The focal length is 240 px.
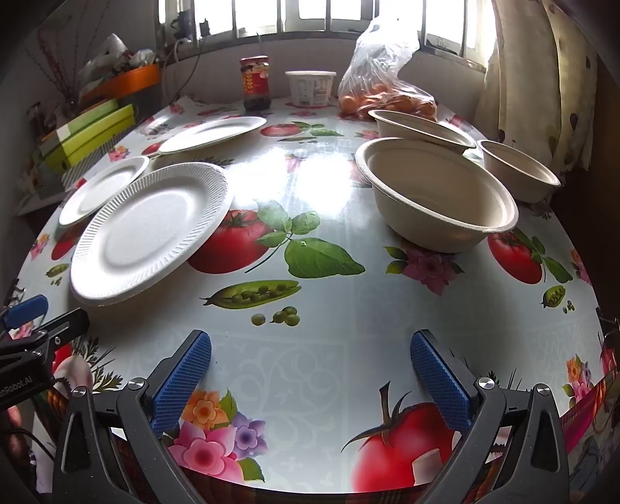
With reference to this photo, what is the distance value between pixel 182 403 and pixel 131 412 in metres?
0.03

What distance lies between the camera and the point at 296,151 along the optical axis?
0.881 ft

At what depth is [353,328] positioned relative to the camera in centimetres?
11.9

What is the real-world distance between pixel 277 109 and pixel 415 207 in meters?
0.48

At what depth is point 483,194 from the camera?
6.13 inches

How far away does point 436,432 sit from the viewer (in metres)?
0.08

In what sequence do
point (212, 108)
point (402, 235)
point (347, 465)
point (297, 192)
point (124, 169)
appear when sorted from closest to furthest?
point (347, 465) → point (402, 235) → point (297, 192) → point (124, 169) → point (212, 108)

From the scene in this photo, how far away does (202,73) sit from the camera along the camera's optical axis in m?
0.52

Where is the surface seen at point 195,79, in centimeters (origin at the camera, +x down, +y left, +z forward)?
(-59.7, 37.1, 53.2)

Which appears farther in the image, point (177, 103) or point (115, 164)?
point (177, 103)

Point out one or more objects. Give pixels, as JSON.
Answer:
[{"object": "curtain", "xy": [543, 78]}]

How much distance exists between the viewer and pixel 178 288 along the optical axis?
0.447ft

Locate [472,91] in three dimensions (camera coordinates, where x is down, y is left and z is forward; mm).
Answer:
(-542, -514, 467)

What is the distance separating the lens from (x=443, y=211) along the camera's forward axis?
18.6 centimetres

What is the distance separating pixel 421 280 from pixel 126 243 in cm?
23.0

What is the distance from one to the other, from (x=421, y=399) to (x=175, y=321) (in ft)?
0.45

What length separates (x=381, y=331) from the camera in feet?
0.38

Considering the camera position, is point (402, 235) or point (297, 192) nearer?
point (402, 235)
